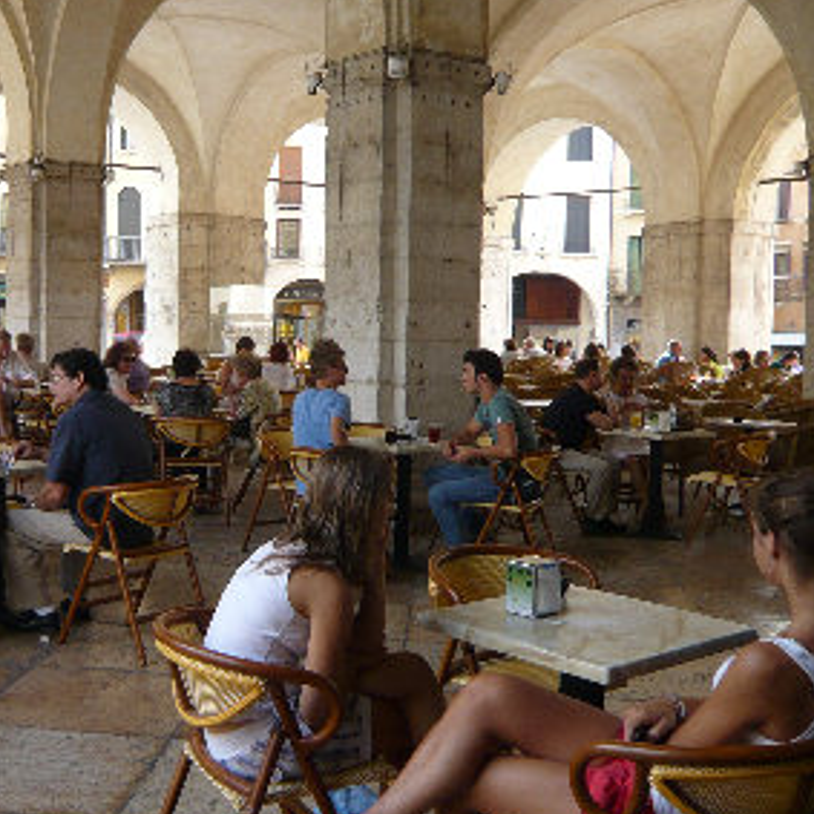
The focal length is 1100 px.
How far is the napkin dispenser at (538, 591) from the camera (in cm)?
270.0
